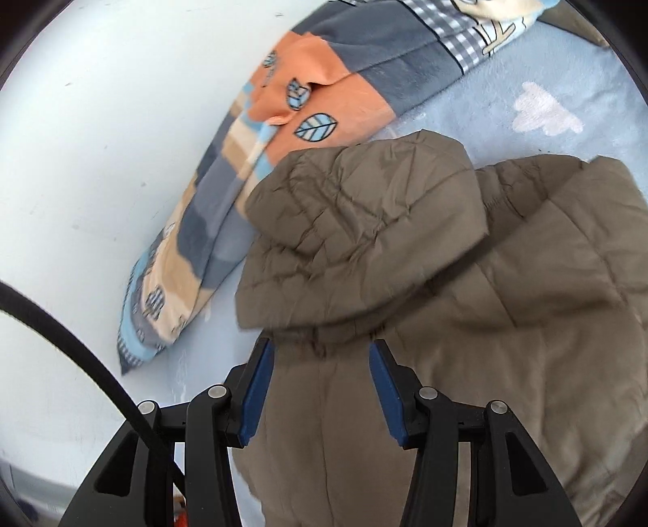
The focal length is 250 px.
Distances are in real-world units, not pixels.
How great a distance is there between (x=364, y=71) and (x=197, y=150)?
2.096 ft

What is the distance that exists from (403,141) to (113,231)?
1147mm

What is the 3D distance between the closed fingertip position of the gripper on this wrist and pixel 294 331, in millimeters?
136

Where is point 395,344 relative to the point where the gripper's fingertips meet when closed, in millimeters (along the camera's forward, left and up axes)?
(45, -55, -12)

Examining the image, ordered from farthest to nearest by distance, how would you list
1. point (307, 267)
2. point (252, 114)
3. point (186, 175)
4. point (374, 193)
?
point (186, 175)
point (252, 114)
point (307, 267)
point (374, 193)

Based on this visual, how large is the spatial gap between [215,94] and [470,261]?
72.1cm

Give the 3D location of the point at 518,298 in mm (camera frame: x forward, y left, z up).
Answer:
(112, -117, -11)

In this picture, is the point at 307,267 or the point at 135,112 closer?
the point at 307,267

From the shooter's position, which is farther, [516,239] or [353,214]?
[353,214]

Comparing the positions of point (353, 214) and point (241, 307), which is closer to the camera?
point (353, 214)

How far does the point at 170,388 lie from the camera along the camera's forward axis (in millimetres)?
726

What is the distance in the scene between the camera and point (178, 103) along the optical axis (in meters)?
0.491

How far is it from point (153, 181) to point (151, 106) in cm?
28.6

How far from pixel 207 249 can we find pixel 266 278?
202 millimetres

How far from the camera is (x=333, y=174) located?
0.758 ft

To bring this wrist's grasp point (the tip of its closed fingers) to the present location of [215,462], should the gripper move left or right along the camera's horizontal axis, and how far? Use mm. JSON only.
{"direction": "left", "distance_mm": 27}

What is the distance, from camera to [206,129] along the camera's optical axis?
1.961 ft

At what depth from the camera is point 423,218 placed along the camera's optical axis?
0.549ft

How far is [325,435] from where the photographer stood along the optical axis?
19.0 cm

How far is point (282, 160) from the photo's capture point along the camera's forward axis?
26.3 cm

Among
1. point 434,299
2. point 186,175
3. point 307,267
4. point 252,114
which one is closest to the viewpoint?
point 434,299

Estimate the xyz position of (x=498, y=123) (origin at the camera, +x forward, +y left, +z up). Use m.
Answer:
(0.181, -0.197, 0.172)

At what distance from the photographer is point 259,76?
0.396 metres

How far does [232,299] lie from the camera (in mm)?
466

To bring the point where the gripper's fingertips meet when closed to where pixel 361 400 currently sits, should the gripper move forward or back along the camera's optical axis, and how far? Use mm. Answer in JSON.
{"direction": "forward", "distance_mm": 49}

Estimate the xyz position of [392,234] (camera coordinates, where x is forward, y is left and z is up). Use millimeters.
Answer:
(183, -56, 34)

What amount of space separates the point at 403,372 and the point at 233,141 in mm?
402
